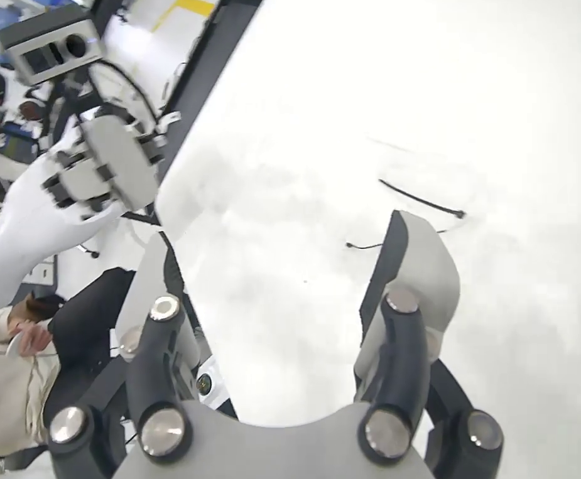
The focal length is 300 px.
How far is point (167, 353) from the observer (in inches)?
3.00

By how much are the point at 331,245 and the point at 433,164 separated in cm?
11.2

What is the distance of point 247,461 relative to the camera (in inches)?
2.30

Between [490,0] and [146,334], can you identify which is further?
[490,0]

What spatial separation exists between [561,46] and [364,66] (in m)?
0.162

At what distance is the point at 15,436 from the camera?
0.704 m

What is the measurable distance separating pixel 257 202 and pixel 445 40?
0.823 feet

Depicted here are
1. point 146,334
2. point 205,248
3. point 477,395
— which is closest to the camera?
point 146,334

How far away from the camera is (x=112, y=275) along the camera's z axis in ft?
2.804

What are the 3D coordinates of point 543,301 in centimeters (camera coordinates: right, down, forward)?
(15.3, 3.9, 18.2)

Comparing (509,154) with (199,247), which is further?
(199,247)

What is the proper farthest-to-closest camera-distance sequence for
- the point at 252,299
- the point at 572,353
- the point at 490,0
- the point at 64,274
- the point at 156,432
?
1. the point at 64,274
2. the point at 252,299
3. the point at 490,0
4. the point at 572,353
5. the point at 156,432

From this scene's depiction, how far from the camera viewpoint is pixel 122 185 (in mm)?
171

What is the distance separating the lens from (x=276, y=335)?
311 mm

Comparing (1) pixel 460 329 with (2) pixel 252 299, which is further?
(2) pixel 252 299

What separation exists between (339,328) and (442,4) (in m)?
0.310

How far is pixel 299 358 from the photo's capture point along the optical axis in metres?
0.289

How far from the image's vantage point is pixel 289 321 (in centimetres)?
30.3

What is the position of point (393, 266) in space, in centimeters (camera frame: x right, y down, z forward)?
(3.1, 0.9, 9.3)

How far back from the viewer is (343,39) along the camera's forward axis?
0.320 metres

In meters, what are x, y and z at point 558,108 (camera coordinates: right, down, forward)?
(0.180, -0.086, 0.188)

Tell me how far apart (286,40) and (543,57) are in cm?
30.0

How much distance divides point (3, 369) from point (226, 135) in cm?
79.9
